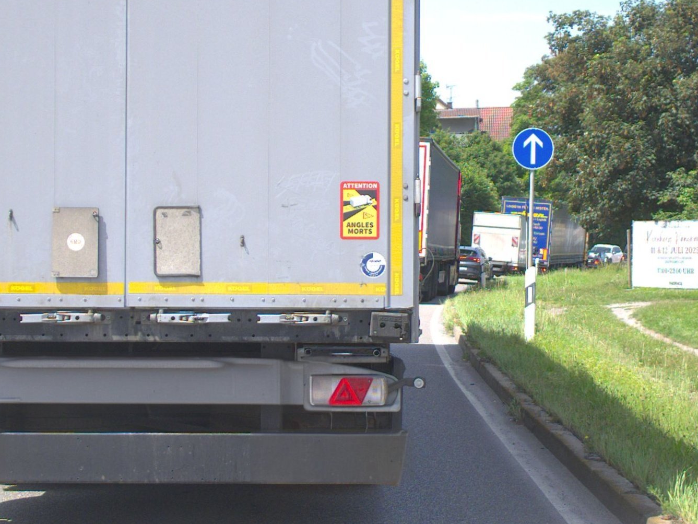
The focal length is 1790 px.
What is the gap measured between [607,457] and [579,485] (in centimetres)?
36

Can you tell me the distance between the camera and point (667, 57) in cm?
5142

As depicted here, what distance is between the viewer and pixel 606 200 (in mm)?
54907

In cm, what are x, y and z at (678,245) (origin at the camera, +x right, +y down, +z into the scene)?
(869, -43, 4747)

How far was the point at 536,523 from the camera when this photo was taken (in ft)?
30.6

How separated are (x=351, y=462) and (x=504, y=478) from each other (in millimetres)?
3416

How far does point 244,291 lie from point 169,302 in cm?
34

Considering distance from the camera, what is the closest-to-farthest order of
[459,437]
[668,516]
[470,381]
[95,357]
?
[668,516]
[95,357]
[459,437]
[470,381]

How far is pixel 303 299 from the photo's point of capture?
25.2 ft

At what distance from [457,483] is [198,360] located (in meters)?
3.07

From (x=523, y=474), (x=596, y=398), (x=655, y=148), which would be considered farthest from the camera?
(x=655, y=148)

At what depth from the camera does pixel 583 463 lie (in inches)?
442

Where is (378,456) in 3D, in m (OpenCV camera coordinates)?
(0.13, 0.84, 7.82)

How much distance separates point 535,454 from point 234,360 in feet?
8.05

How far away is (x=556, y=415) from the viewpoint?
531 inches

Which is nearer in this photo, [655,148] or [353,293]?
[353,293]

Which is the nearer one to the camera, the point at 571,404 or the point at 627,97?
the point at 571,404

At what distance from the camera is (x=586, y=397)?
1445 cm

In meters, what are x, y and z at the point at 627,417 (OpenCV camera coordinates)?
(1.98, 1.10, 12.83)

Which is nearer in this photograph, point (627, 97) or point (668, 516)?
point (668, 516)

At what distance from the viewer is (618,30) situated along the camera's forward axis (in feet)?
195

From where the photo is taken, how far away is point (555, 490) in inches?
416

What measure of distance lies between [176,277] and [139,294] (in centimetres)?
32
